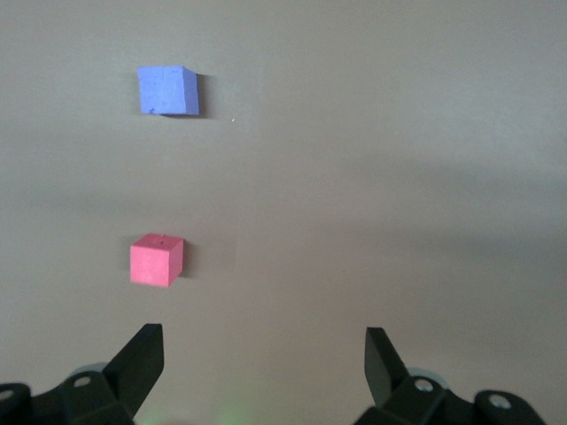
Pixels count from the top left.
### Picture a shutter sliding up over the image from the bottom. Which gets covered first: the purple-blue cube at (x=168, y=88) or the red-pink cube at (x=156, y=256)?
The red-pink cube.

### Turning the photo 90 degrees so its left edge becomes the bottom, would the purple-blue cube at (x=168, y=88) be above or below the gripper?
Below.

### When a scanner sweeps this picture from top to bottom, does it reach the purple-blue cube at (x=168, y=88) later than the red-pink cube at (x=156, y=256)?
No.

